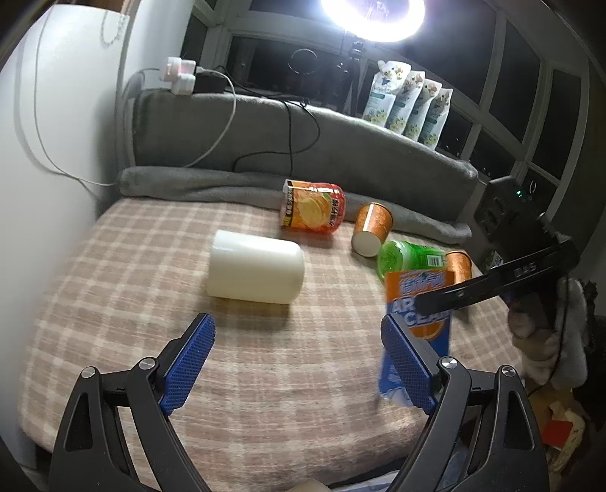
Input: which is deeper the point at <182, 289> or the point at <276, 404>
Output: the point at <182, 289>
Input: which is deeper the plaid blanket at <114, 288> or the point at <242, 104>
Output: the point at <242, 104>
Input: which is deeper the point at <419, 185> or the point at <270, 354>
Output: the point at <419, 185>
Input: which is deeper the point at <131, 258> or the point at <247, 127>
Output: the point at <247, 127>
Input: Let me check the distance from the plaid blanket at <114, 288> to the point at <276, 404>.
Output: 225 mm
